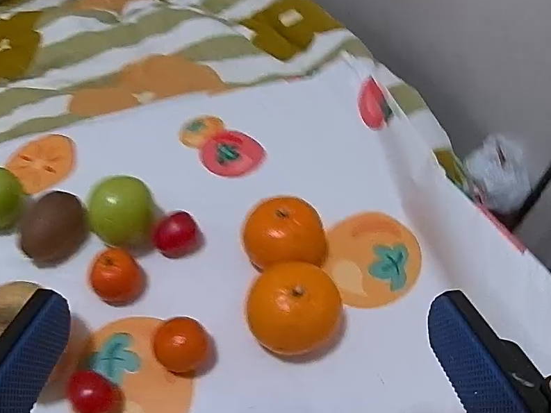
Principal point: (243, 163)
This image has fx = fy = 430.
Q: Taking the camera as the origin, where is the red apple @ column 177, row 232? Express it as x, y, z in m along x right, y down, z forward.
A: (-0.051, 0.044, 0.316)
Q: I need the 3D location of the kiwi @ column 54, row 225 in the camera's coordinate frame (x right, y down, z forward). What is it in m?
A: (-0.149, 0.041, 0.310)
